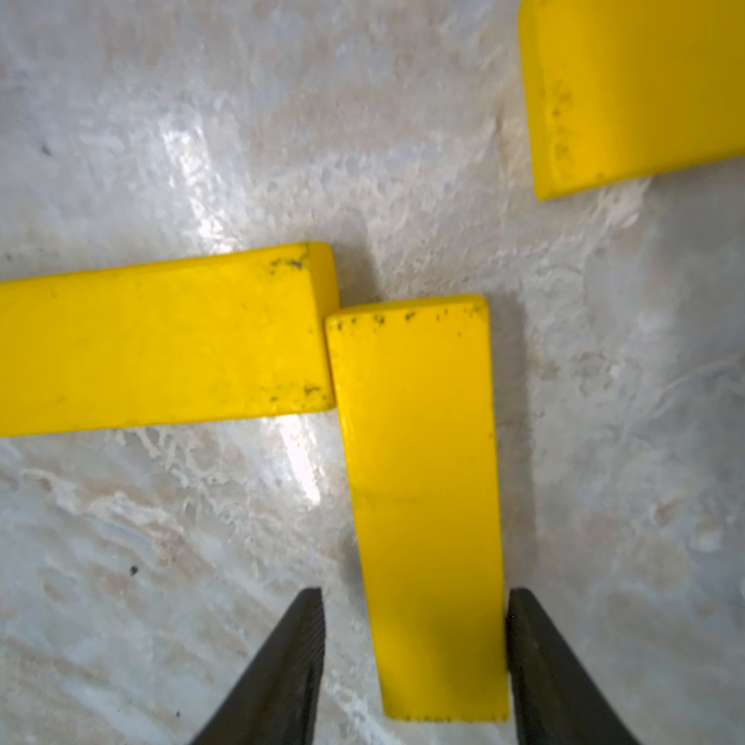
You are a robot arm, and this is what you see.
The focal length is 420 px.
Determine the lateral and vertical displacement of the end effector required to align it with the yellow bar at 659,84 in the end effector's frame. Measure in cm. 3.6 right / 9.6 up
Determine the lateral and vertical displacement of the end effector required to align it with the yellow block at 191,339 in the end effector's frame. Measure in cm. 4.3 left / 5.8 up
Along the gripper's pointing direction, would the yellow bar at 659,84 lie beyond a 3 cm advance? nope
How much approach distance remains between the fingertips and the yellow block at 191,339 in cm? Just the number. 0.9
